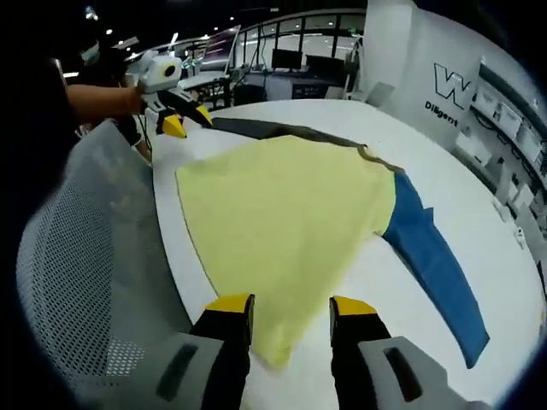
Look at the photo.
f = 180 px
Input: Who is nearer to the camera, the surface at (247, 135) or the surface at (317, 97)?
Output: surface at (247, 135)
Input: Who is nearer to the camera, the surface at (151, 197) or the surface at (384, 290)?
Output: surface at (384, 290)
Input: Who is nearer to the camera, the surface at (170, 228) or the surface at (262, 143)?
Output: surface at (170, 228)
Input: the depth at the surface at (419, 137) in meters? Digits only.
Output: 0.648
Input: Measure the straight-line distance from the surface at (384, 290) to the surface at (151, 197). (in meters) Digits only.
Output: 0.387
